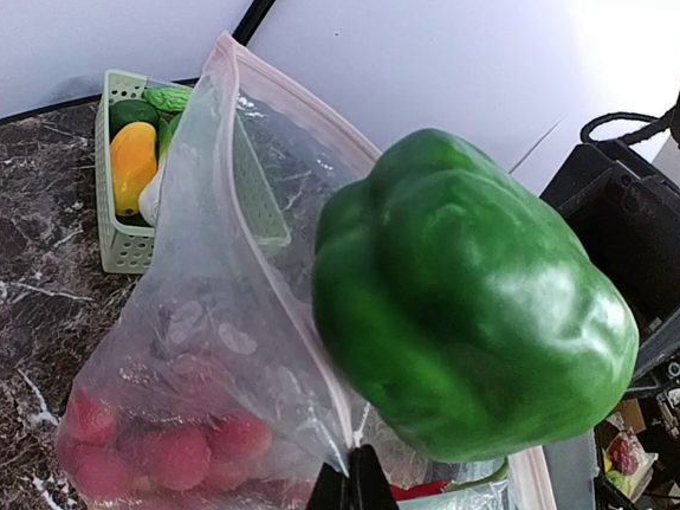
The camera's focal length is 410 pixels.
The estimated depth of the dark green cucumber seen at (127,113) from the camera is 0.460 metres.
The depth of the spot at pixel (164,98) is 0.496 metres.
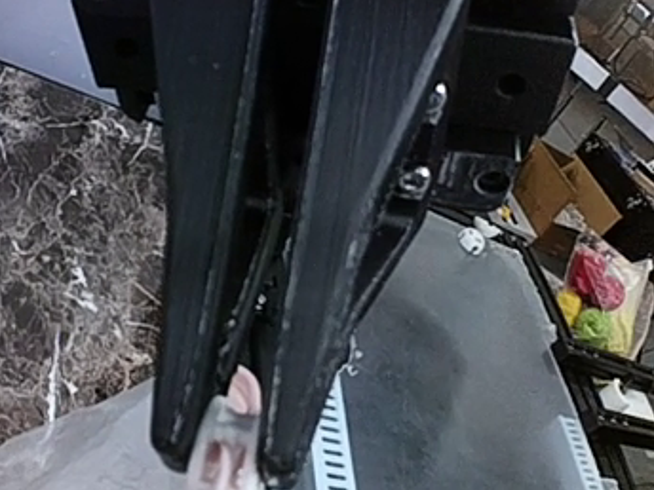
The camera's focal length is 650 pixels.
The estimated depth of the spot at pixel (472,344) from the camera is 0.734 metres.
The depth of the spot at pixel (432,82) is 0.092 metres.
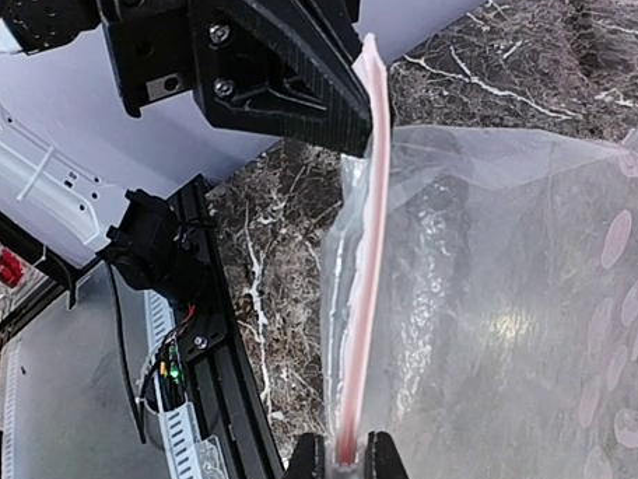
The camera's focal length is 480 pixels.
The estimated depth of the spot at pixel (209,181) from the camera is 0.730 metres.
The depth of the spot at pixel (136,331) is 0.589 metres.
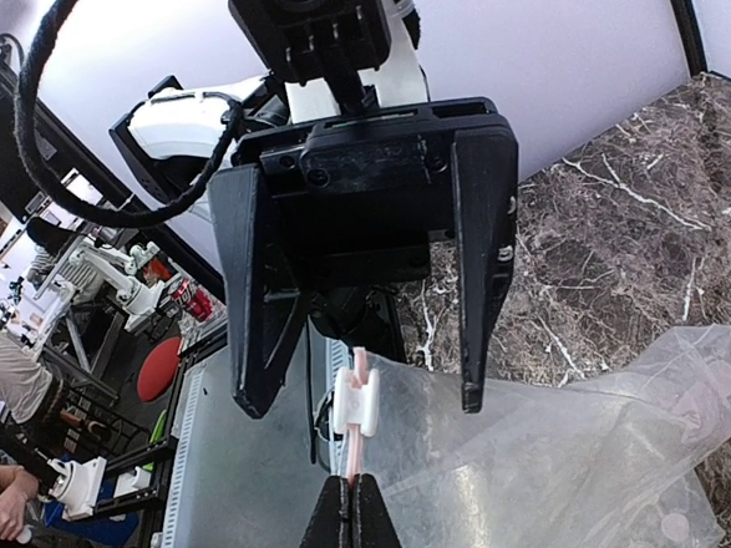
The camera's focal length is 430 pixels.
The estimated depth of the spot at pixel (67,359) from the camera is 2.734 metres.
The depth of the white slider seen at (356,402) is 0.103 metres.
